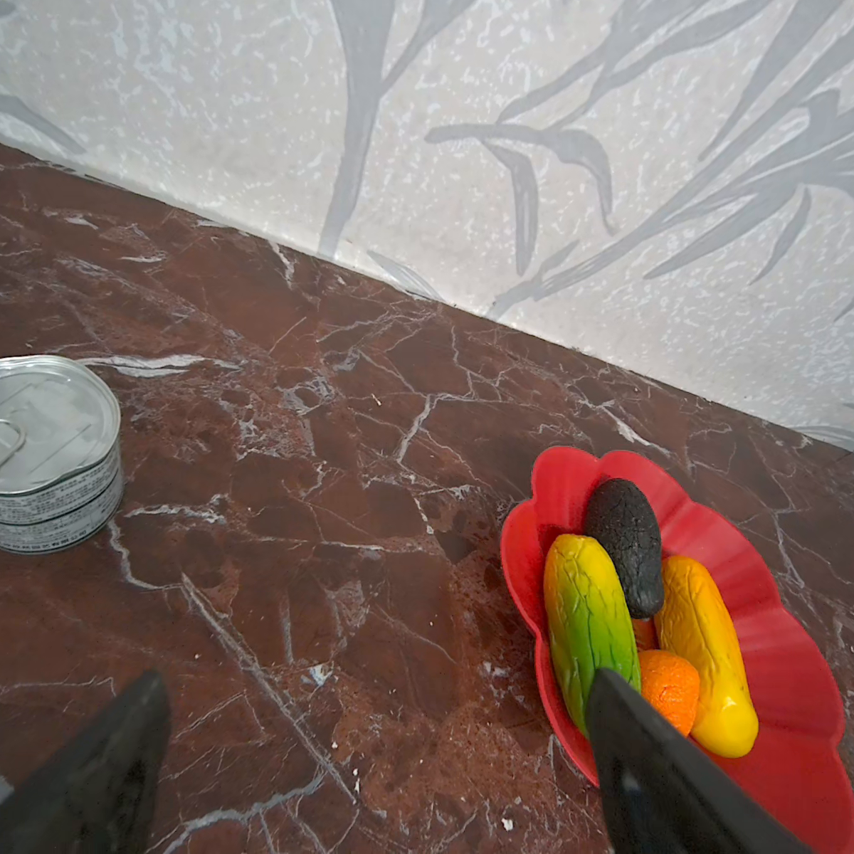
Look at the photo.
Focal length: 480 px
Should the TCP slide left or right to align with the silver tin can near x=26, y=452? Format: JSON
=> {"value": "left"}
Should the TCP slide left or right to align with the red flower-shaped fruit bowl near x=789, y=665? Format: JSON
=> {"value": "right"}
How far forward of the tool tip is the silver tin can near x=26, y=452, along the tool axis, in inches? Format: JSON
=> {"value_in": 5.2}
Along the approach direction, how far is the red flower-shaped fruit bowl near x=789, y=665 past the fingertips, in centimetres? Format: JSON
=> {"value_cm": 16.7}
